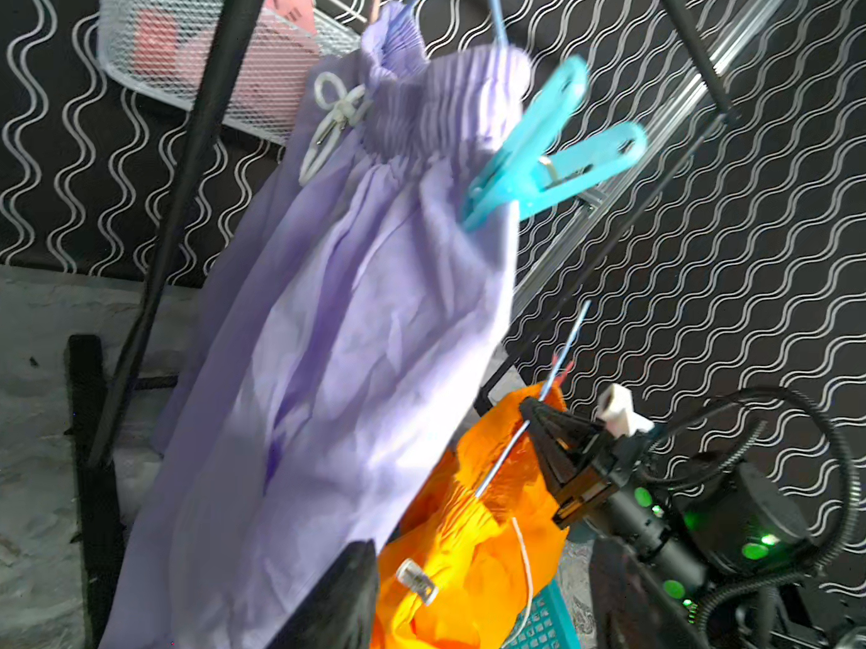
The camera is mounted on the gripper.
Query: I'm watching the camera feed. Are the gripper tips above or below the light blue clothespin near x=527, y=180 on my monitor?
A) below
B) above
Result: A)
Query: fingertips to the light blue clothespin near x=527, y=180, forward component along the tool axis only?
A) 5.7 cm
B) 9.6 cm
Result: A)
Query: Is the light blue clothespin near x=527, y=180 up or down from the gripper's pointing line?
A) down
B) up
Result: B)
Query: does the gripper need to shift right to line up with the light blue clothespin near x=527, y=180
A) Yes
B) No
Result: A)
